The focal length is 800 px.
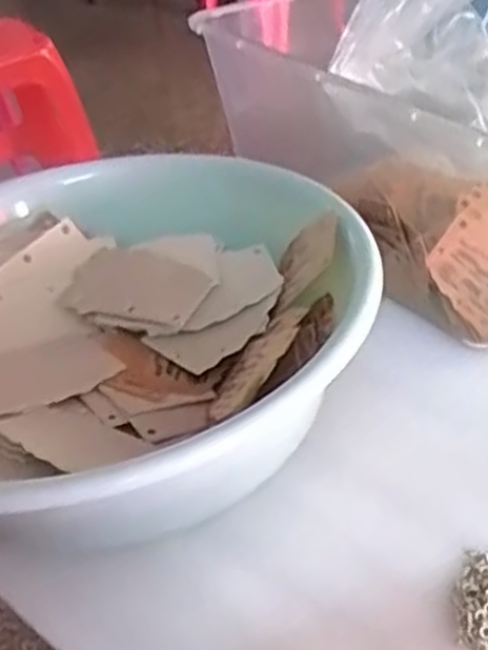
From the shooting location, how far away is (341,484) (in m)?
0.423

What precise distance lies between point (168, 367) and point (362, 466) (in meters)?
0.124

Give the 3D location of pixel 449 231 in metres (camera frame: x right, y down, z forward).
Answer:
(0.130, -0.058, 0.498)

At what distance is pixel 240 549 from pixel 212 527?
18mm

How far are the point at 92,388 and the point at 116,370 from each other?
19mm

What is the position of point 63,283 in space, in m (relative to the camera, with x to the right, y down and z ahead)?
(-0.112, -0.025, 0.522)

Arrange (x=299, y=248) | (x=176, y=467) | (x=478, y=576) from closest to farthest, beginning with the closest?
(x=176, y=467)
(x=478, y=576)
(x=299, y=248)

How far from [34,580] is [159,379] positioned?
126 millimetres

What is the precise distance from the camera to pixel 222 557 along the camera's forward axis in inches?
15.54

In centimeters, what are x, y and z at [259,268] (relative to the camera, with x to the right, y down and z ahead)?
(1.1, -3.4, 49.9)

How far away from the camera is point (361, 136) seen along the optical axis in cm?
63.4

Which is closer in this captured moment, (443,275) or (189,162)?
(443,275)

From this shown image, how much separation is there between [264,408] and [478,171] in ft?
1.059

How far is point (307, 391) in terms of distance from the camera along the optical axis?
0.349m

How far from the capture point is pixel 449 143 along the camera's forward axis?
0.576 m

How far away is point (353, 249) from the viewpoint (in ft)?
1.385

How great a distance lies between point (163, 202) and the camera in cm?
57.3

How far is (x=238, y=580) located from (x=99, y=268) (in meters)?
0.227

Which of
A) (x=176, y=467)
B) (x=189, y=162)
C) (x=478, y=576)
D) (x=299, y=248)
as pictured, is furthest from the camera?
(x=189, y=162)

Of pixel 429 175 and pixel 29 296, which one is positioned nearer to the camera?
pixel 29 296

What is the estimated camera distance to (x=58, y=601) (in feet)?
1.255

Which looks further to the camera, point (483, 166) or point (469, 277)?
point (483, 166)

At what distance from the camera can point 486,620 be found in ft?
1.120
